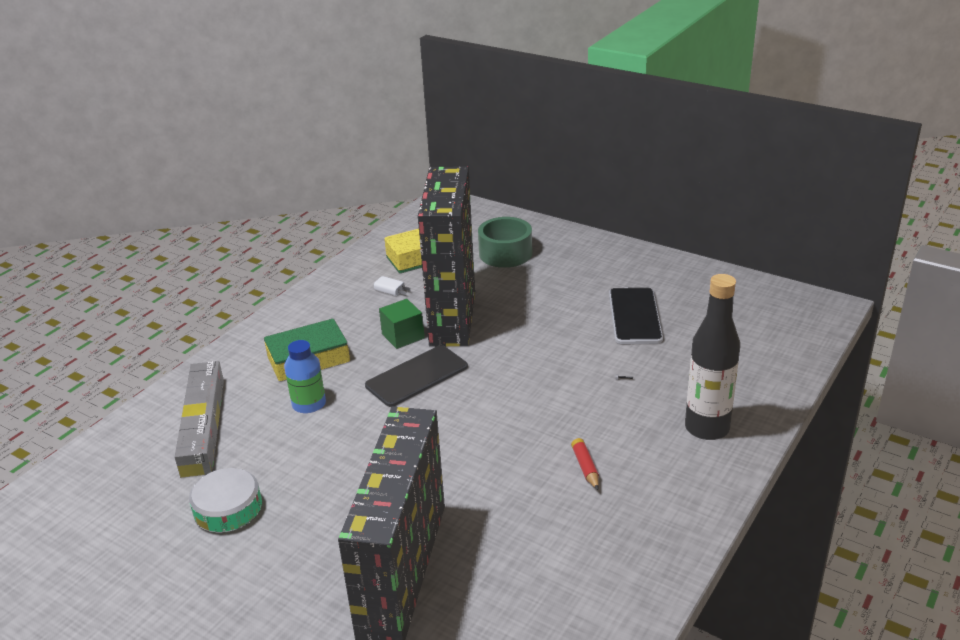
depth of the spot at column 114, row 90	3.5 m
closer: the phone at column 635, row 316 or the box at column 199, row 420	the box
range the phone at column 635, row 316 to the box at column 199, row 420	0.7 m
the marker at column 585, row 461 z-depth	1.3 m
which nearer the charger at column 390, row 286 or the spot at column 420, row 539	the spot at column 420, row 539
